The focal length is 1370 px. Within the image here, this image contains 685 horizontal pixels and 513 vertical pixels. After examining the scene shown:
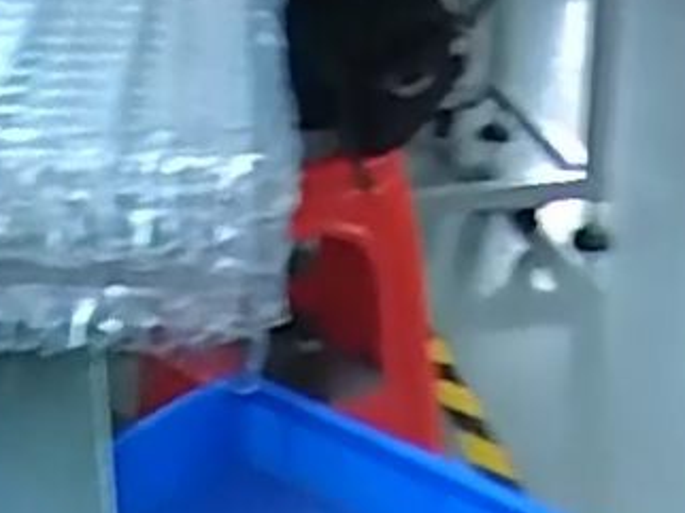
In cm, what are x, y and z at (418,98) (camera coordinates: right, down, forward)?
(9.1, -19.2, 169.0)

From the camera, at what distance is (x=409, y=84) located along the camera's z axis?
166.7cm

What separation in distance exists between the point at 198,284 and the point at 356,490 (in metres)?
0.334

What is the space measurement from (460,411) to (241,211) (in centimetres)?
145.7

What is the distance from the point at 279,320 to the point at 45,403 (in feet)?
0.487

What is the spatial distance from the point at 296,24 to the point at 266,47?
0.727 meters

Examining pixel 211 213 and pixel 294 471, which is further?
pixel 294 471

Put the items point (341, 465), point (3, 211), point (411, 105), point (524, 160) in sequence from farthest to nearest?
point (524, 160), point (411, 105), point (341, 465), point (3, 211)

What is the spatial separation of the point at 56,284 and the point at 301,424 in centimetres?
35.2

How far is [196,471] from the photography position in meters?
1.064

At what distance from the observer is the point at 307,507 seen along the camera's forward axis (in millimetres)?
1061

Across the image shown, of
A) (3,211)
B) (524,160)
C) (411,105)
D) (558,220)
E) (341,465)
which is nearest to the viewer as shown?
(3,211)

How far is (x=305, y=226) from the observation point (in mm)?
1723

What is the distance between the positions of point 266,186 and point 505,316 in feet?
5.328

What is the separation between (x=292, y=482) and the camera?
3.514 ft

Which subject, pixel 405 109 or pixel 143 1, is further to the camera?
pixel 405 109

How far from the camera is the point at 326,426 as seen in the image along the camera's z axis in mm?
1078

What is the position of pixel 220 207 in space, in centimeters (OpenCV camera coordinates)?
(-6.9, -2.8, 77.0)

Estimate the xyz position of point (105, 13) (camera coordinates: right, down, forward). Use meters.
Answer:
(-0.193, -0.198, 1.109)

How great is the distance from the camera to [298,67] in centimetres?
171.7

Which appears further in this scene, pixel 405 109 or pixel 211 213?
pixel 405 109

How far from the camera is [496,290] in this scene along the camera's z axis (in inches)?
96.70

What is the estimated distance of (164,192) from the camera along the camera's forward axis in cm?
76.2
